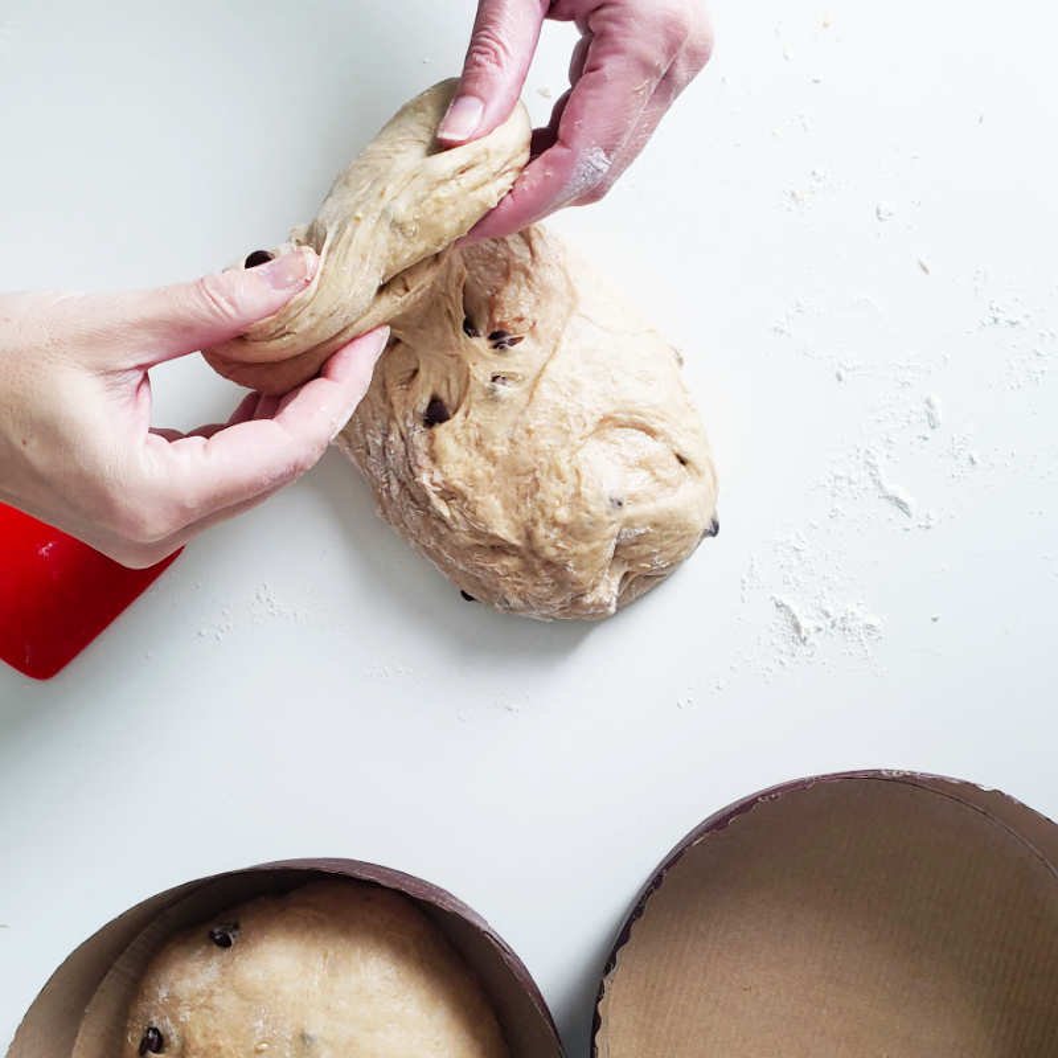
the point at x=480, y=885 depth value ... 67.8 centimetres.
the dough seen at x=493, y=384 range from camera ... 61.3 centimetres.
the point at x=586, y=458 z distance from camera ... 61.7 centimetres.
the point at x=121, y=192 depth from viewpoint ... 67.7 centimetres.
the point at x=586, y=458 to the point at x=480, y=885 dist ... 18.6 centimetres.
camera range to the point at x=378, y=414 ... 63.3 centimetres.
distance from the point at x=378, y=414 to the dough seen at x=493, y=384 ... 5.0 centimetres.
